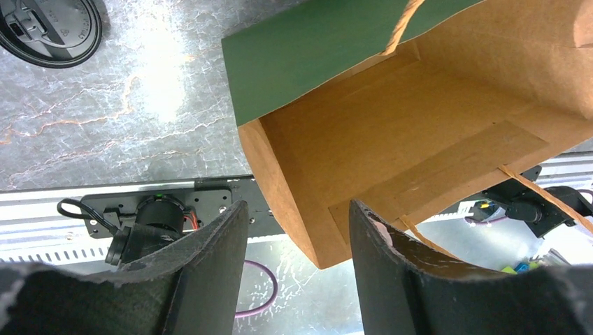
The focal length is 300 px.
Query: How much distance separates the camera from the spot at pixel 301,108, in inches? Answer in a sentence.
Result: The z-distance from the camera to the spot at pixel 301,108 is 13.8 inches.
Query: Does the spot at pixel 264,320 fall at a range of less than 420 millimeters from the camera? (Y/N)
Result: N.
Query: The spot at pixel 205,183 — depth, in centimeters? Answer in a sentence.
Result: The spot at pixel 205,183 sits 44.3 centimeters from the camera.
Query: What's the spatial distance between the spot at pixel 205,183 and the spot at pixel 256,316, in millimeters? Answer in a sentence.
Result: In the real scene, the spot at pixel 205,183 and the spot at pixel 256,316 are separated by 334 millimeters, point to point.
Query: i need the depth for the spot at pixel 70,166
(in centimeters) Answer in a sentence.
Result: The spot at pixel 70,166 appears at a camera distance of 38.3 centimeters.
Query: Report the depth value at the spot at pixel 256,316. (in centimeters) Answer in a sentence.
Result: Looking through the camera, the spot at pixel 256,316 is about 61.7 centimeters away.
